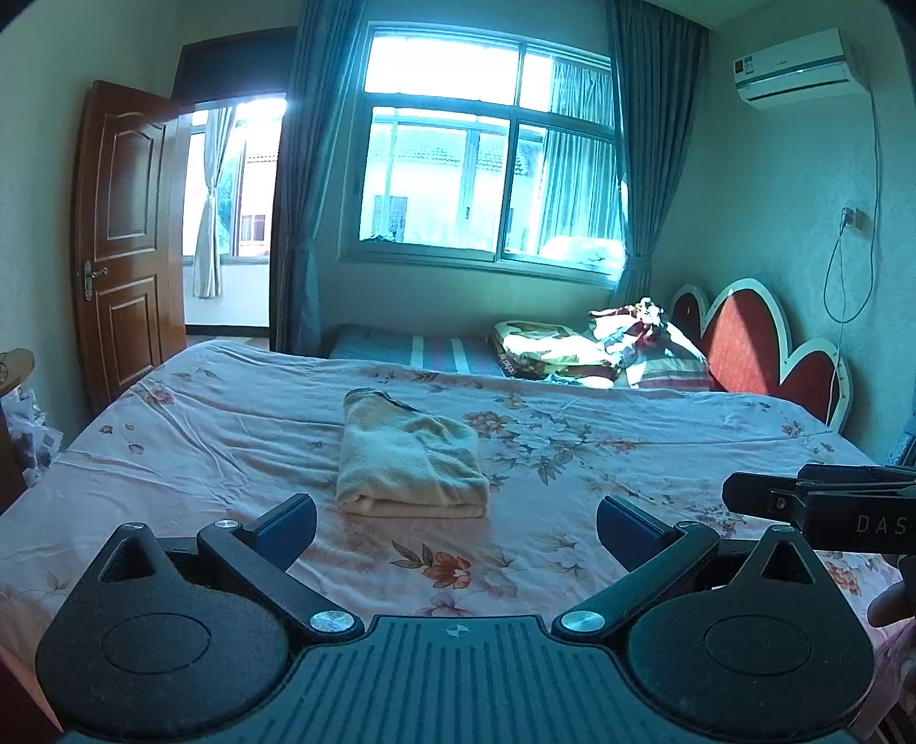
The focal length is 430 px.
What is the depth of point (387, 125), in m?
2.022
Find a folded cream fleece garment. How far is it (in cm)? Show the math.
Pixel: (410, 461)
Endpoints: (339, 452), (478, 455)
Apparent size = sqrt((478 - 339)^2 + (455 - 452)^2) = 139 px
Real size: about 19.4 cm
Distance = focal length * real size / apparent size = 430 * 19.4 / 139 = 60.0 cm
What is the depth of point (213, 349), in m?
0.879
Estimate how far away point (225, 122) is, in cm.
286.3
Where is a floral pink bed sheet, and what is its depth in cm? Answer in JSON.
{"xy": [630, 458], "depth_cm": 72.7}
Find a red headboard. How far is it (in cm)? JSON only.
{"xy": [762, 349], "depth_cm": 159.9}
